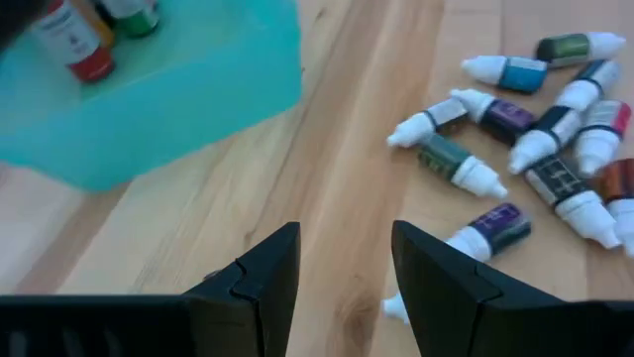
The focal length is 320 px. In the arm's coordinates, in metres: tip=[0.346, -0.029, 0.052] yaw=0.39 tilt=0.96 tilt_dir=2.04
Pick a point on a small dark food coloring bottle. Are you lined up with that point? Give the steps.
Small dark food coloring bottle: at (562, 189)
Spot straight below the gripper: (352, 288)
Error right in the picture ≈ 0.103 m
Error up in the picture ≈ 0.038 m
Picture right, in the arm's axes = (cos(yaw), sin(yaw)) = (cos(0.39), sin(0.39)) = (0.925, 0.380)
Picture up, in the arm's axes = (-sin(yaw), cos(yaw)) = (-0.380, 0.925)
Move = error right · picture right + error up · picture up = 0.103 · (0.925, 0.380) + 0.038 · (-0.380, 0.925) = (0.081, 0.074) m
Goal = tip + move = (0.346, -0.029) + (0.081, 0.074) = (0.427, 0.045) m
Length of the move = √(0.081² + 0.074²) = 0.110 m
Lined up (within 0.02 m)? 0.110 ≥ 0.02, so no
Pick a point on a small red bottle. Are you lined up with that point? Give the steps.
Small red bottle: at (62, 30)
Spot straight below the gripper: (352, 288)
Error right in the picture ≈ -0.206 m
Error up in the picture ≈ 0.183 m
Picture right, in the arm's axes = (cos(yaw), sin(yaw)) = (cos(0.39), sin(0.39)) = (0.925, 0.380)
Picture up, in the arm's axes = (-sin(yaw), cos(yaw)) = (-0.380, 0.925)
Move = error right · picture right + error up · picture up = -0.206 · (0.925, 0.380) + 0.183 · (-0.380, 0.925) = (-0.260, 0.091) m
Goal = tip + move = (0.346, -0.029) + (-0.260, 0.091) = (0.086, 0.062) m
Length of the move = √((-0.260)² + 0.091²) = 0.275 m
Lined up (within 0.02 m)? 0.275 ≥ 0.02, so no
